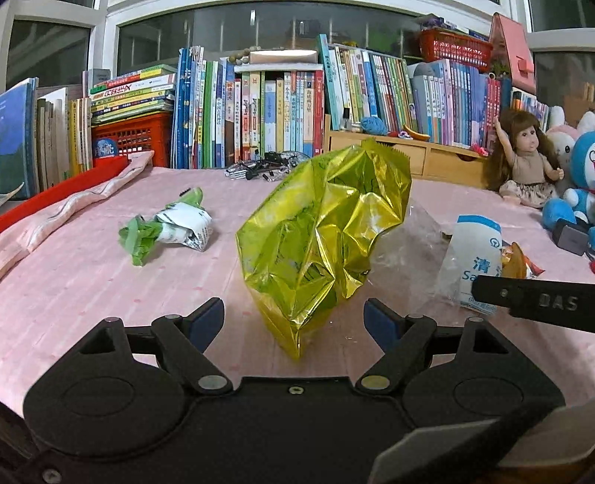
nearest pick (the crumpled yellow foil bag at <324, 238>, the pink table cover at <74, 290>) = the crumpled yellow foil bag
the red basket at <130, 138> vs the green-and-white wrapper at <171, 231> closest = the green-and-white wrapper
the folded pink cloth at <74, 205> distance from lens = 32 centimeters
straight-line distance the folded pink cloth at <74, 205> to the red basket at <130, 138> = 31 centimeters
sensor-to-pixel <319, 231> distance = 16 centimeters
